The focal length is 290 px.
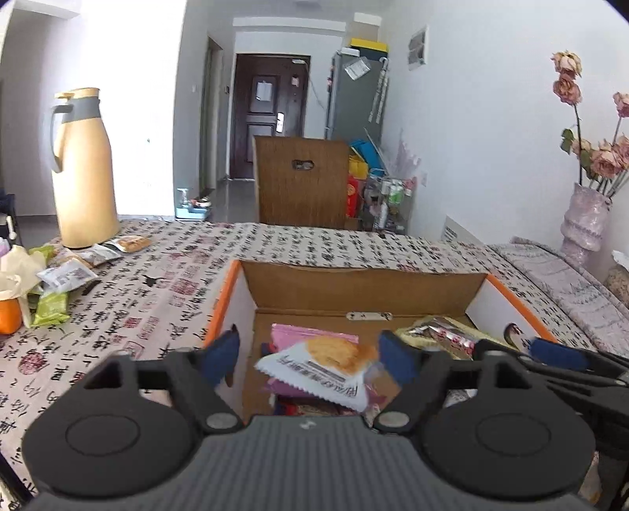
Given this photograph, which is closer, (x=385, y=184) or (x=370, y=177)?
(x=385, y=184)

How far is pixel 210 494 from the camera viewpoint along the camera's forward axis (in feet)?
0.118

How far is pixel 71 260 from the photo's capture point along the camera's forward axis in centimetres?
33.6

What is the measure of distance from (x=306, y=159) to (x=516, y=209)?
0.868 metres

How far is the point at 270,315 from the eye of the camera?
0.342 m

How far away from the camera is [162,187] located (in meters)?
2.456

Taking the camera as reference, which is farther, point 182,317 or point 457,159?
point 457,159

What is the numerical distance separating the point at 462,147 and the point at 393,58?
169.7 cm

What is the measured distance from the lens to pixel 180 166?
2.606 metres

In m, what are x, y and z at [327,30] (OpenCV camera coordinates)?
(0.276, -3.470, 3.379)

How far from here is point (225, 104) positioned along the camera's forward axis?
3.746 m

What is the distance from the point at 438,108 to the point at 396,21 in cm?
150.4

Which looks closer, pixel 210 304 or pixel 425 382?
pixel 425 382

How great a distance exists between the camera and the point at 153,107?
2099 mm

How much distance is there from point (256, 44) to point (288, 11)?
79.3 cm

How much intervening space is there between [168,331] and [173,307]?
1.90 inches

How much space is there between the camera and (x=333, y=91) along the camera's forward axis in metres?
2.610

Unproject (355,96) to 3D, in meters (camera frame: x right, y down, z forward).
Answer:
(0.466, -1.678, 2.593)

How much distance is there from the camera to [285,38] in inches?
139.16

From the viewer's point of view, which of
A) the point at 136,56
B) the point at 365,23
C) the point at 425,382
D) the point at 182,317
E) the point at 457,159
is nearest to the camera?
the point at 425,382

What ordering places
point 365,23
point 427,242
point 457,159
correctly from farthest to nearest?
point 365,23, point 457,159, point 427,242

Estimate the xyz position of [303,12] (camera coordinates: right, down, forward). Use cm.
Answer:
(-8.2, -348.6, 298.0)

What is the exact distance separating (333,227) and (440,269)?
740mm
